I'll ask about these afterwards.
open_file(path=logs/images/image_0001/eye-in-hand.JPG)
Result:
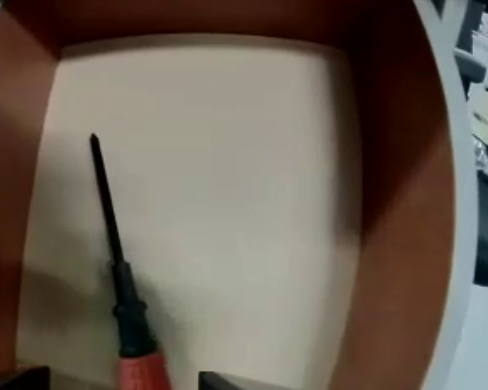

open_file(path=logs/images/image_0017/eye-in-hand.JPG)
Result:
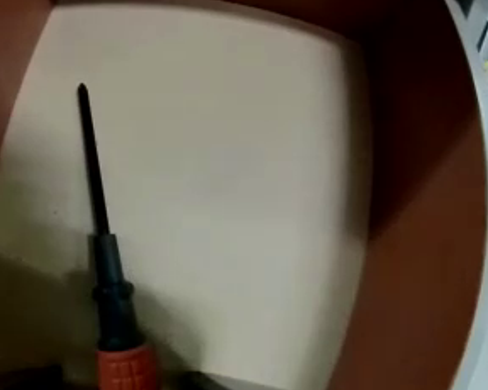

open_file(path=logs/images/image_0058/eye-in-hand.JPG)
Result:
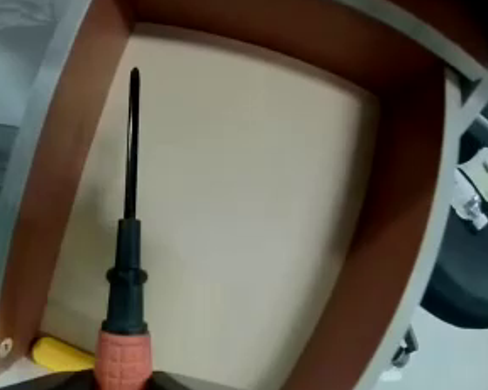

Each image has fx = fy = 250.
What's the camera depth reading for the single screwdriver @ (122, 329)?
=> The camera is 8.1cm from the single screwdriver @ (122, 329).
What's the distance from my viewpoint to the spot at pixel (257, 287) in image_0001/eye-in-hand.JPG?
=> About 12.2cm from the camera.
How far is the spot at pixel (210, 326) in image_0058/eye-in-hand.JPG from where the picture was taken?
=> It's about 14.9cm away.
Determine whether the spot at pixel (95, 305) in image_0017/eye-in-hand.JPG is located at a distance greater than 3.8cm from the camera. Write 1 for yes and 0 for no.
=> 1
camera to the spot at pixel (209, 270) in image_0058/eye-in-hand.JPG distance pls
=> It's roughly 15.2cm from the lens.
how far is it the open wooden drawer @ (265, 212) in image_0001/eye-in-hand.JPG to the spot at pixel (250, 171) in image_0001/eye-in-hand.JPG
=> They're about 2.0cm apart.
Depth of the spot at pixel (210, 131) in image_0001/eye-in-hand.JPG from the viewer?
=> The camera is 13.1cm from the spot at pixel (210, 131) in image_0001/eye-in-hand.JPG.
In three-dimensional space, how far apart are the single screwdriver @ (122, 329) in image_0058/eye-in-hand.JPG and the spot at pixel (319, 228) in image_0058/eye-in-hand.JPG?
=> About 12.9cm.
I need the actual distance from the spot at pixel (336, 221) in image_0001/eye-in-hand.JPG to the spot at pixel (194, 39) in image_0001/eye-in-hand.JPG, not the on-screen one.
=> I'd say 11.9cm.
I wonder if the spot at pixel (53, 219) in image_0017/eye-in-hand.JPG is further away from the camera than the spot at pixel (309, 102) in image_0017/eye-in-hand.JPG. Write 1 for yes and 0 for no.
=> 0
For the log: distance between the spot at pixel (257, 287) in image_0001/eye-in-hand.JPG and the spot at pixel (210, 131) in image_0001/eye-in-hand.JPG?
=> It comes to 7.8cm.
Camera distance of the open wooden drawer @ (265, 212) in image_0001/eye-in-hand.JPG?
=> Estimated at 12.9cm.
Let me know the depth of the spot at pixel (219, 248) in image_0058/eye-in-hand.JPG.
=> 15.4cm or so.
